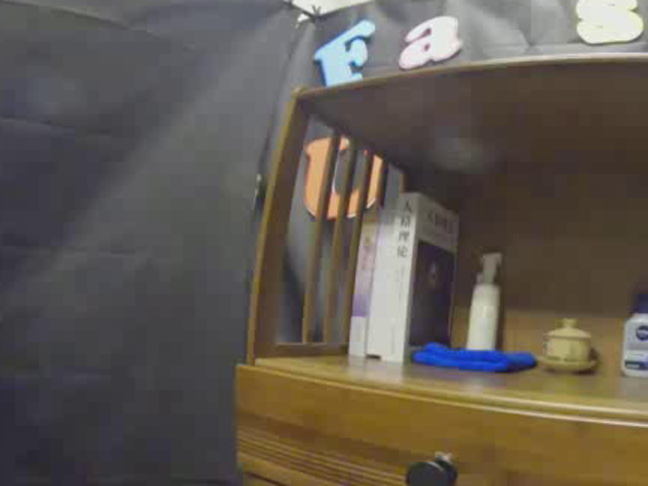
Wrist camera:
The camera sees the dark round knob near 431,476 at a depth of 34.9 cm.
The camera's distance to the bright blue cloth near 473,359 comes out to 59.8 cm.
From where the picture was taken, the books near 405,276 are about 66.7 cm away.
